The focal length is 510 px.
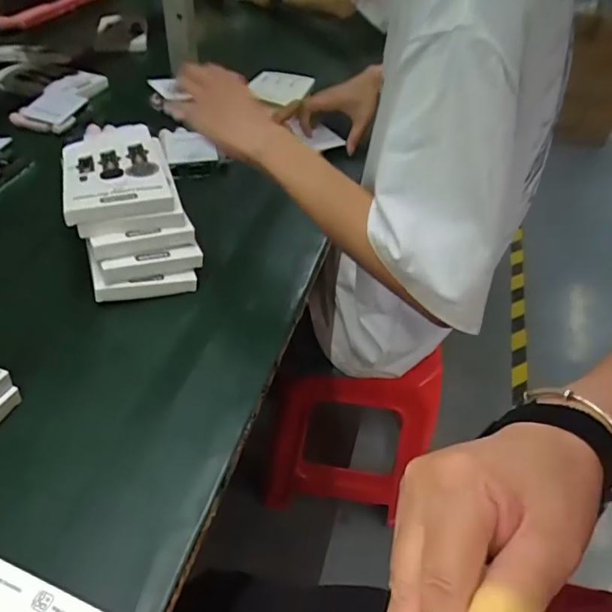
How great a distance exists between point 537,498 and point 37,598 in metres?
0.257

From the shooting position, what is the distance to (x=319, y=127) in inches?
31.06

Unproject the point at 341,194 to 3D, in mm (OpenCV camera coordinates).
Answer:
(34, -108, 496)

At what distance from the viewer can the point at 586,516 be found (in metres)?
0.214

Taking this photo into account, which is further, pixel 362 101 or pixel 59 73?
pixel 59 73

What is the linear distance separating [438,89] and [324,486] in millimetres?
857

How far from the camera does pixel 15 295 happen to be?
0.519 m

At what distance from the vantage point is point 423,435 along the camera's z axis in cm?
95.4

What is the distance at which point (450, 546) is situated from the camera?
197 millimetres

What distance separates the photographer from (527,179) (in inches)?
24.42

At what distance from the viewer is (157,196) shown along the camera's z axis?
51.0 centimetres

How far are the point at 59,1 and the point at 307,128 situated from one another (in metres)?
0.793

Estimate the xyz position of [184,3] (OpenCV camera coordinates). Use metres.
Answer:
(-0.190, -0.472, 0.803)

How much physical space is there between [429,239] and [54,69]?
0.788m

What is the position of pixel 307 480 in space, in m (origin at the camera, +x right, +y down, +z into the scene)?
(0.004, 0.360, 1.060)

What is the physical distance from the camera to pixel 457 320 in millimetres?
479

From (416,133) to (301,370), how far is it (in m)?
0.471

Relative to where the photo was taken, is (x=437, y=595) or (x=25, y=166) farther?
(x=25, y=166)

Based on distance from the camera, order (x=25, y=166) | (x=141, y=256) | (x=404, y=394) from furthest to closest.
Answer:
1. (x=404, y=394)
2. (x=25, y=166)
3. (x=141, y=256)

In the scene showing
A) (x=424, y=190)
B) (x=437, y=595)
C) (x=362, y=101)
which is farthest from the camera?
(x=362, y=101)

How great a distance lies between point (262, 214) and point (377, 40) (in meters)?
0.792

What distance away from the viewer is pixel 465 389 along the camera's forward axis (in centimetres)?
135.1
